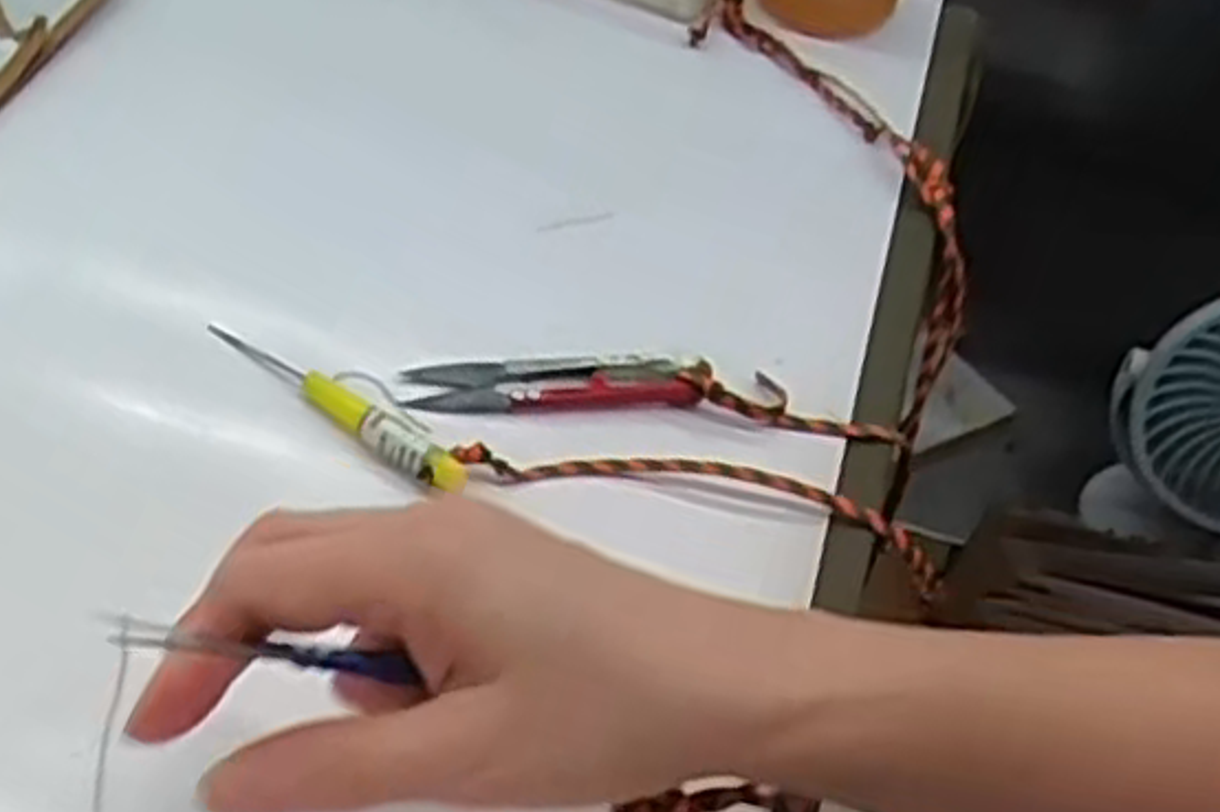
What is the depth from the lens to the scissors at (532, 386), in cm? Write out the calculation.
Opposite edges: (402, 394), (702, 384)
Actual span across the line of sight ≈ 9.9 cm
Span in pixels = √((702 − 402)² + (394 − 384)²) = 300 px
Focal length ≈ 1370 px
Distance = focal length × actual span ÷ span in pixels = 1370 × 9.9 ÷ 300 = 45.2 cm
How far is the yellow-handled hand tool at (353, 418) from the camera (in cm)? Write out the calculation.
Opposite edges: (218, 324), (433, 487)
Actual span across the line of sight ≈ 8.7 cm
Span in pixels = √((433 − 218)² + (487 − 324)²) = 270 px
Distance = focal length × actual span ÷ span in pixels = 1370 × 8.7 ÷ 270 = 44.1 cm
